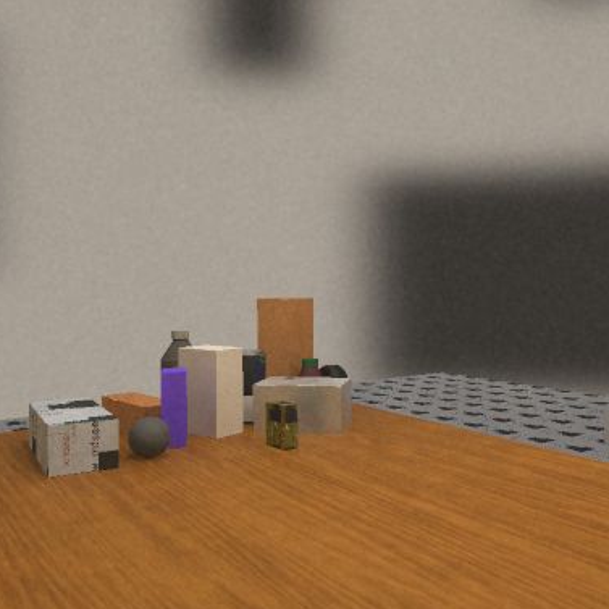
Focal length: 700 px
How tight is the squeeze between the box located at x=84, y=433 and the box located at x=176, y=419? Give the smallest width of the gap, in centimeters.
7.7 centimeters
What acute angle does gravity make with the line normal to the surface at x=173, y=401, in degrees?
90 degrees
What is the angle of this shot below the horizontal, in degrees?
2 degrees
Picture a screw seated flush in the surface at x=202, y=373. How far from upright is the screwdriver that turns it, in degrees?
90 degrees
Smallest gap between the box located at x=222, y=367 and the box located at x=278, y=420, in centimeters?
9.0 centimeters
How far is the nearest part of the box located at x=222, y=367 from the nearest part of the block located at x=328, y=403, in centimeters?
1.7 centimeters
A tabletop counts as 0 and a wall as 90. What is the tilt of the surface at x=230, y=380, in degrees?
90 degrees
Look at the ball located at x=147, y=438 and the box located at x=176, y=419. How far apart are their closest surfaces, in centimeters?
2.5 centimeters
